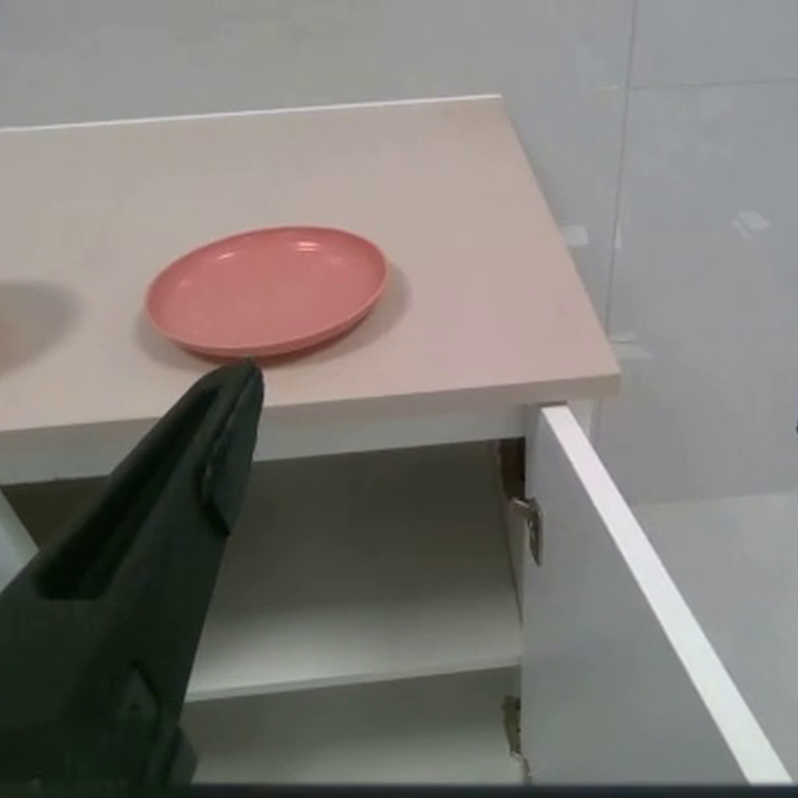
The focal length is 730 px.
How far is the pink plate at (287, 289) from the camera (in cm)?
50.1
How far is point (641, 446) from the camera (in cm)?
140.3
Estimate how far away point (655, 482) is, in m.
1.475
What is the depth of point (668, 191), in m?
1.037
